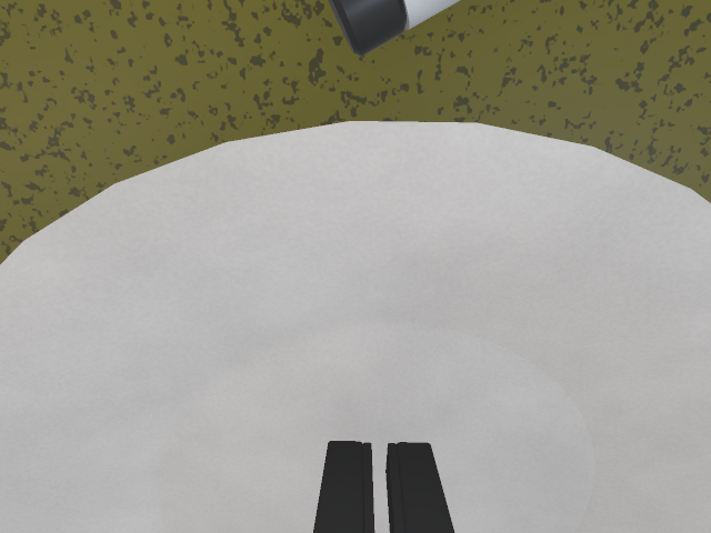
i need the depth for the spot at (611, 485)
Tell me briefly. Maybe 12.8 centimeters.
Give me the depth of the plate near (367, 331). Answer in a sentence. The depth is 10.5 centimeters.
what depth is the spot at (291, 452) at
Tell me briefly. Around 12.0 centimeters.
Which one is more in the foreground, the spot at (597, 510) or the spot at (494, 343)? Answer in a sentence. The closer one is the spot at (494, 343).
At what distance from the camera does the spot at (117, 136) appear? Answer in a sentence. I'd say 8.8 centimeters.
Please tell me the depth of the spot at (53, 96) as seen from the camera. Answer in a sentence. The spot at (53, 96) sits about 8.5 centimeters away.
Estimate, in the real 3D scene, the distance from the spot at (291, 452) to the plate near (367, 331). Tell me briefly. Somewhere around 4.4 centimeters.
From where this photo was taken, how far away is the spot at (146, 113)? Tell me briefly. 8.7 centimeters.
